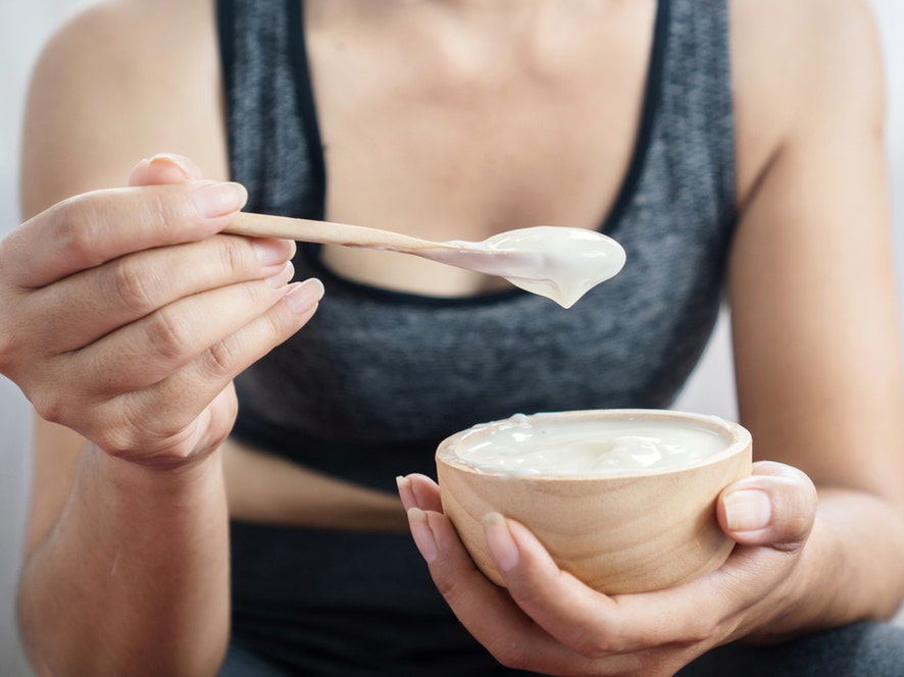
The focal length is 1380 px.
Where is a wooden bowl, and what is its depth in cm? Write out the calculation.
Location: (602, 505)
Opposite edges: (443, 498), (712, 512)
Apparent size = sqrt((712 - 443)^2 + (512 - 498)^2) = 269 px
True size: about 8.5 cm
Distance = focal length * true size / apparent size = 1380 * 8.5 / 269 = 43.6 cm
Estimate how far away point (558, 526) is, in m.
0.429
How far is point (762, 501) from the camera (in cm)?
44.4
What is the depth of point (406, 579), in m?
0.667
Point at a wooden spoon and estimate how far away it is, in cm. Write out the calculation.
Location: (497, 254)
Opposite edges: (229, 224), (618, 268)
Apparent size = sqrt((618 - 229)^2 + (268 - 224)^2) = 391 px
True size: about 14.5 cm
Distance = focal length * true size / apparent size = 1380 * 14.5 / 391 = 51.2 cm
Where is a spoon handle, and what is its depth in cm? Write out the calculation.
Location: (329, 232)
Opposite edges: (231, 223), (453, 248)
Apparent size = sqrt((453 - 231)^2 + (248 - 223)^2) = 223 px
True size: about 7.2 cm
Distance = focal length * true size / apparent size = 1380 * 7.2 / 223 = 44.6 cm
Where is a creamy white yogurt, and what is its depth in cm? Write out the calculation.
Location: (589, 447)
Opposite edges: (454, 450), (729, 441)
Apparent size = sqrt((729 - 454)^2 + (450 - 441)^2) = 275 px
True size: about 9.5 cm
Distance = focal length * true size / apparent size = 1380 * 9.5 / 275 = 47.7 cm
